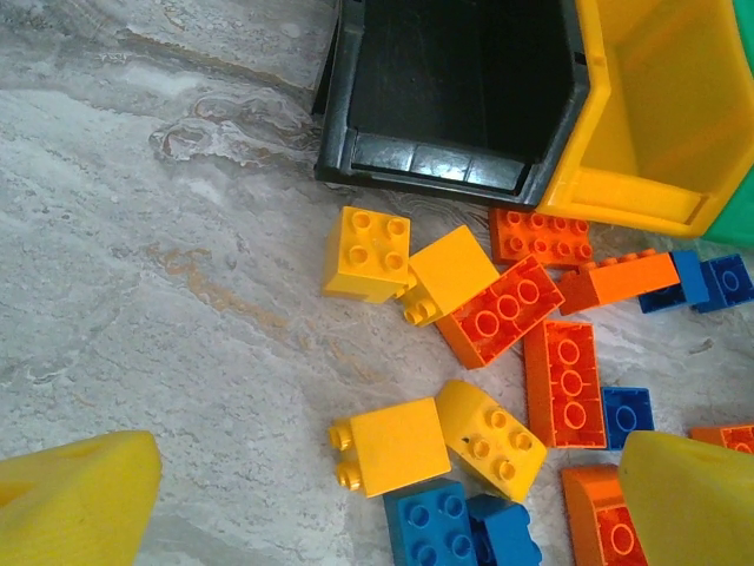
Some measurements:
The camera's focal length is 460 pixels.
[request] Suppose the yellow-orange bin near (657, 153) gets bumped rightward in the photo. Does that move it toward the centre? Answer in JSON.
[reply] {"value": "no"}
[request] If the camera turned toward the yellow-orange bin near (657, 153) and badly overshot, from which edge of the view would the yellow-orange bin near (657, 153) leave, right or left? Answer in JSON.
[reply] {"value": "left"}
